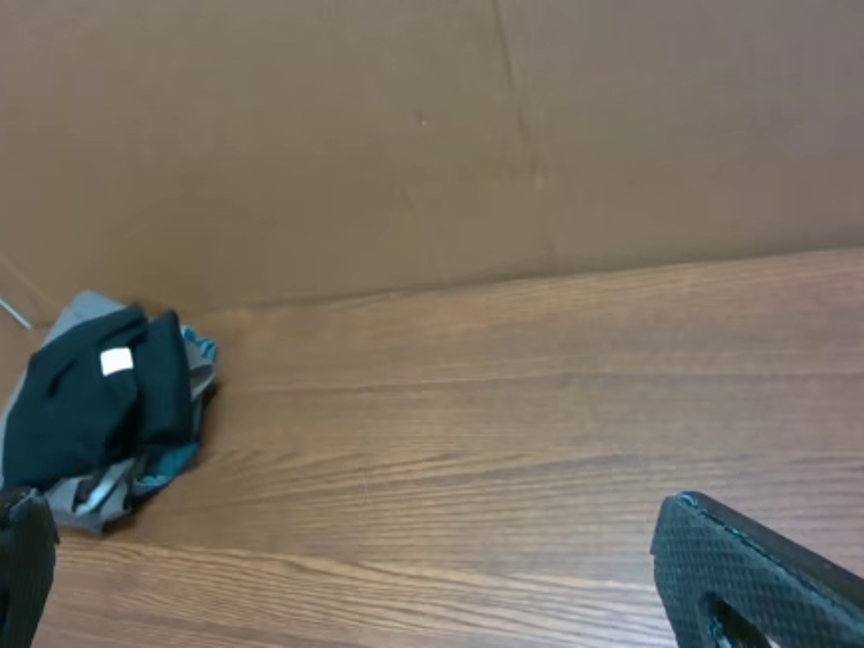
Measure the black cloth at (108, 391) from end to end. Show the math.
Actual size ≈ 21.9 cm
Endpoints: (9, 420), (186, 369)
Size in pixels = √((186 − 9)² + (420 − 369)²) = 184 px
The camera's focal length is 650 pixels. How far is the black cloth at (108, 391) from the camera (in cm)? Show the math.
Depth = focal length × actual size / size in pixels = 650 × 21.9 / 184 = 77.4 cm
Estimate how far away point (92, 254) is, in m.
0.963
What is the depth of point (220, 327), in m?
0.963
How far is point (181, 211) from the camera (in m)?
0.857
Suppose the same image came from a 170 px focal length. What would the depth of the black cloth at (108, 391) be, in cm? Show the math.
Depth = focal length × actual size / size in pixels = 170 × 21.9 / 184 = 20.2 cm
